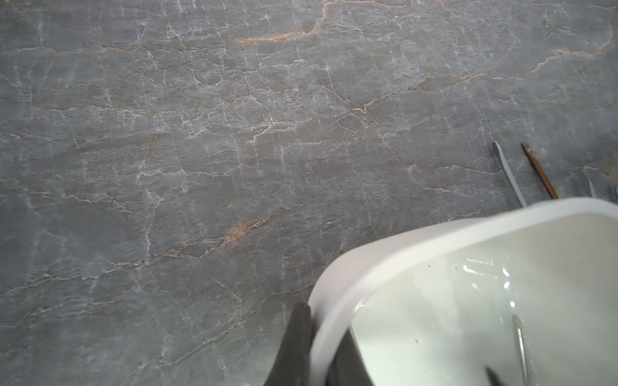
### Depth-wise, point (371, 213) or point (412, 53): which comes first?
Point (371, 213)

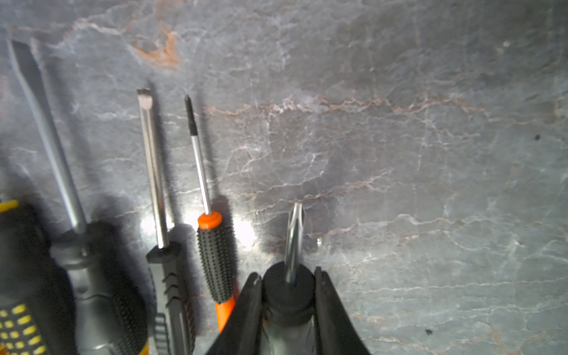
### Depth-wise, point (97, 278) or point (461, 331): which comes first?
Point (97, 278)

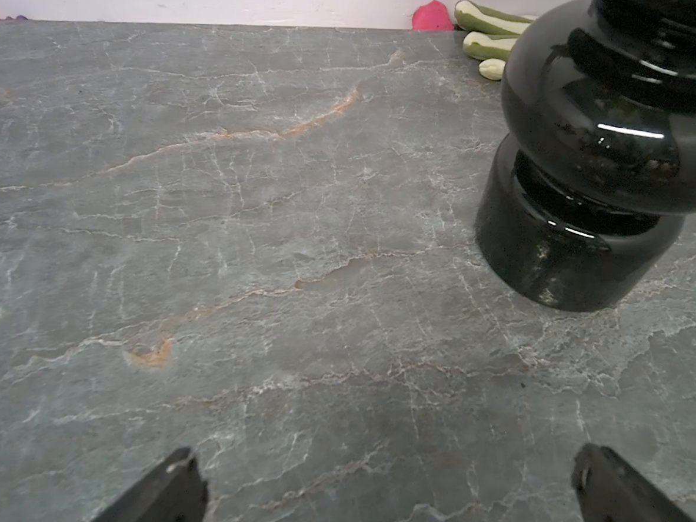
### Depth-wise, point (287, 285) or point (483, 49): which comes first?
Point (287, 285)

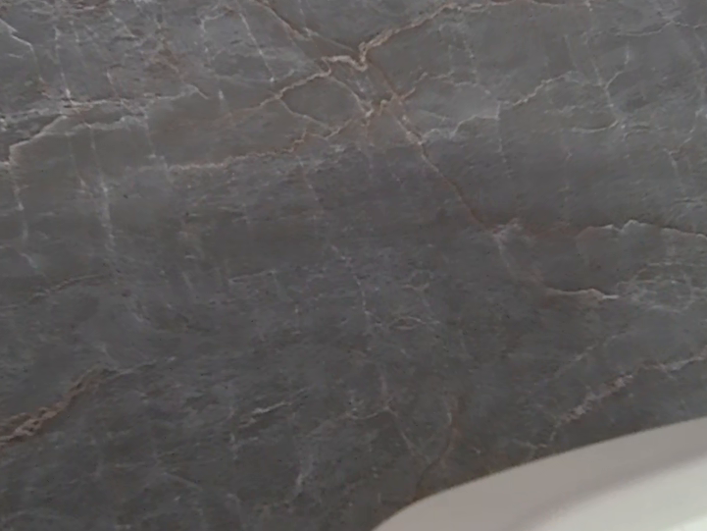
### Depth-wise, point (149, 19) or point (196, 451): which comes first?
Point (196, 451)

